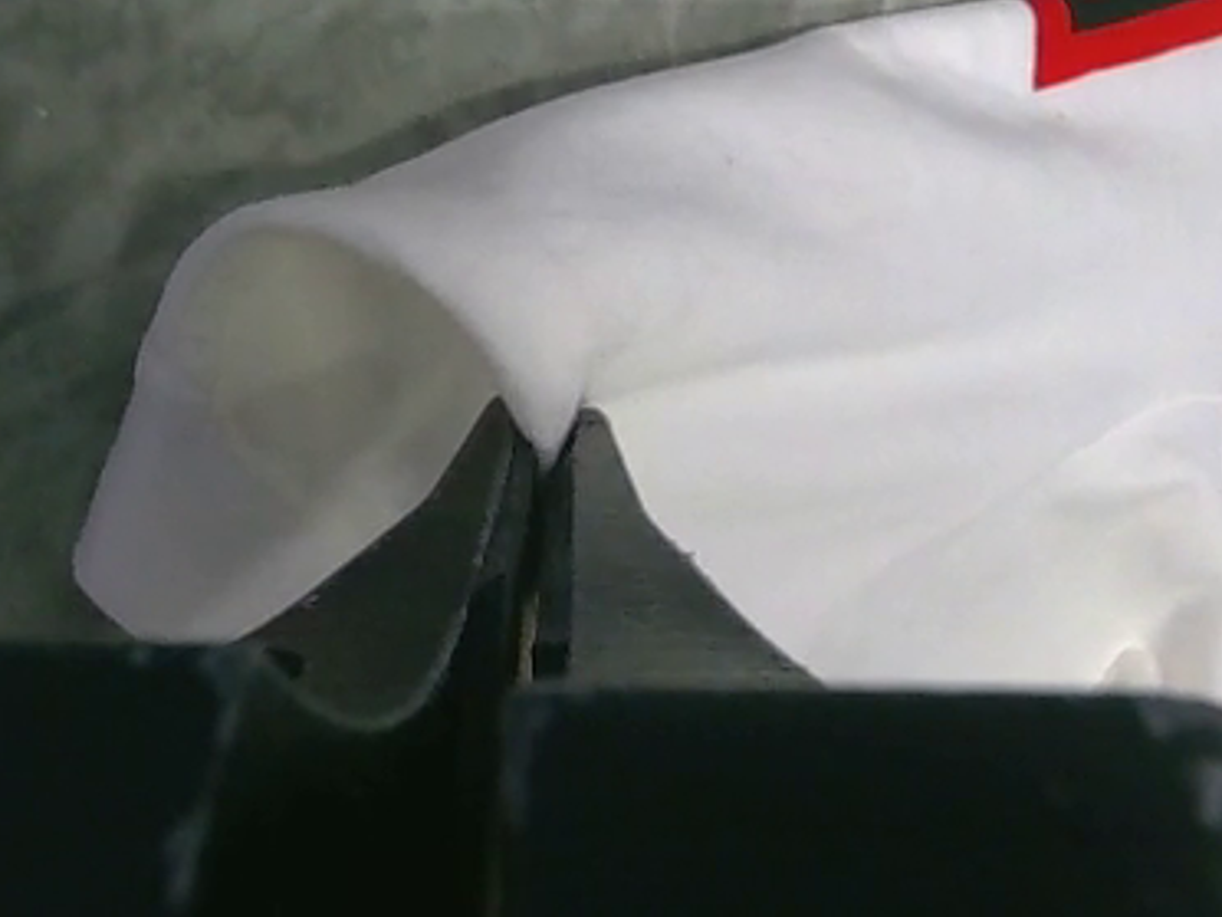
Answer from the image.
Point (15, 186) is 0.0 cm above the table.
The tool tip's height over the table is 3.8 cm.
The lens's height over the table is 15.7 cm.
